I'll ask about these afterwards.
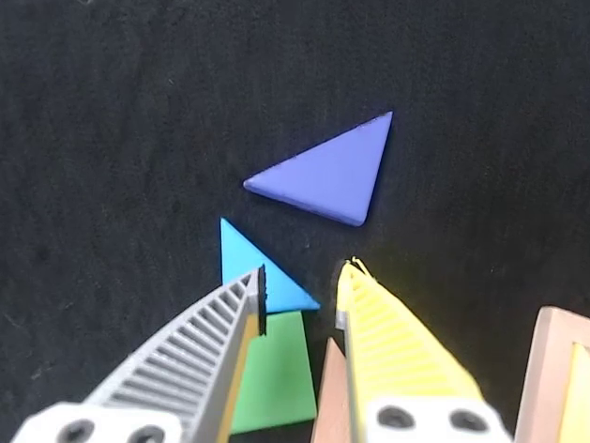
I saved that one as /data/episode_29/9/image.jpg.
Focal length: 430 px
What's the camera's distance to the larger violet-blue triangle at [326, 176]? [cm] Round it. 16 cm
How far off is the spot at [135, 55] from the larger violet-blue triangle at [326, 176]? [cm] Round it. 9 cm
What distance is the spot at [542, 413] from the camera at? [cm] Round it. 15 cm
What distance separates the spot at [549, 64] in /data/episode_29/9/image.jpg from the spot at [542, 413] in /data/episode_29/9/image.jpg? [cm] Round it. 15 cm
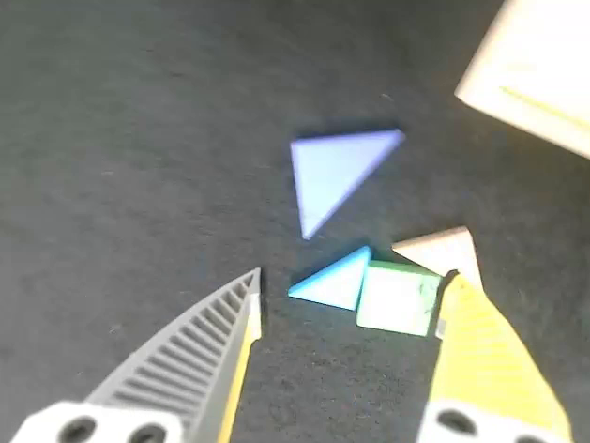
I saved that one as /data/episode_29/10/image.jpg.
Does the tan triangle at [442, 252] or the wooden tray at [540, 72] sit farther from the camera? The tan triangle
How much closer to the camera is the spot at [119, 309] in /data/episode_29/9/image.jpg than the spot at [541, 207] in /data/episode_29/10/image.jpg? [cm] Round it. 4 cm
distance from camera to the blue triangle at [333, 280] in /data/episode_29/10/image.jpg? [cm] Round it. 21 cm
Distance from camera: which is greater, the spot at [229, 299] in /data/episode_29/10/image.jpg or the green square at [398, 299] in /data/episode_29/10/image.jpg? The green square at [398, 299] in /data/episode_29/10/image.jpg
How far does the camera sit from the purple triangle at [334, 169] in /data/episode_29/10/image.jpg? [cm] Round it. 20 cm
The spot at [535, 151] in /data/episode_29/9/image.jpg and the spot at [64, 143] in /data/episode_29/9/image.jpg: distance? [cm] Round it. 19 cm
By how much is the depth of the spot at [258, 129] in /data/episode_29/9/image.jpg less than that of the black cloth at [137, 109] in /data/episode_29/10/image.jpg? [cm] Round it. 3 cm
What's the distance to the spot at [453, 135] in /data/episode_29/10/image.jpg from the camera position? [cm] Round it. 19 cm
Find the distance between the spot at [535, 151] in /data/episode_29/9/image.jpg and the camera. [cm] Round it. 18 cm
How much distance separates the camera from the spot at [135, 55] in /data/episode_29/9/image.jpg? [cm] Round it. 17 cm
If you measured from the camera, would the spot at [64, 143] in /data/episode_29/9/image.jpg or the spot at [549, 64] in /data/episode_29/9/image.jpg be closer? The spot at [64, 143] in /data/episode_29/9/image.jpg
